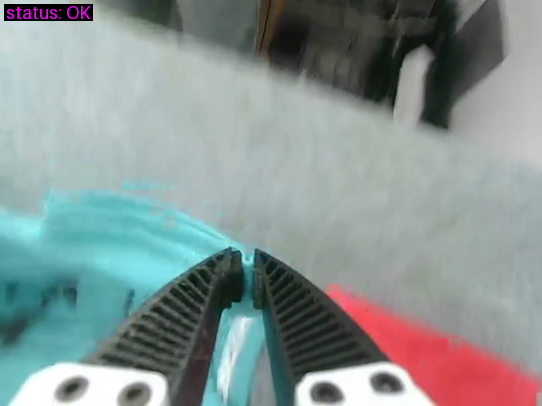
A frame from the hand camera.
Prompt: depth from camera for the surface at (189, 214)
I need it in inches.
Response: 12.4

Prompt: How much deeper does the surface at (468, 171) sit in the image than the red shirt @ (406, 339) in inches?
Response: 2.6

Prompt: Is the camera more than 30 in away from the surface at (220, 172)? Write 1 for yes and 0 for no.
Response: 0

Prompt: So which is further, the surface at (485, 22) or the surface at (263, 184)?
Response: surface at (485, 22)

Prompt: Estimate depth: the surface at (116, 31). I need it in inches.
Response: 14.1

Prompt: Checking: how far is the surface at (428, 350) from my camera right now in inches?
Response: 11.8

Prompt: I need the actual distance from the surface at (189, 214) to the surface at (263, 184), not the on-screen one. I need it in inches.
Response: 2.7

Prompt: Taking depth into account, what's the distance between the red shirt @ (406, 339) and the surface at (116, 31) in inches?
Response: 14.5

